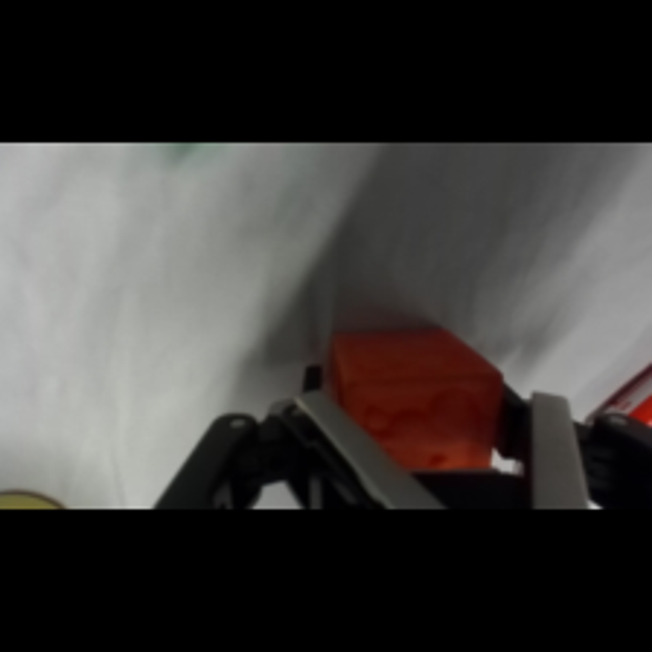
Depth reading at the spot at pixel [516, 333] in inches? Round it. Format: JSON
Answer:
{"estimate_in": 7}
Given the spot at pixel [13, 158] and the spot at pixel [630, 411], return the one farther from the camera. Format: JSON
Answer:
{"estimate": "spot at pixel [630, 411]"}
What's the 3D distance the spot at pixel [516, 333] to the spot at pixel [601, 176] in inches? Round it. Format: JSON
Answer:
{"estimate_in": 3}
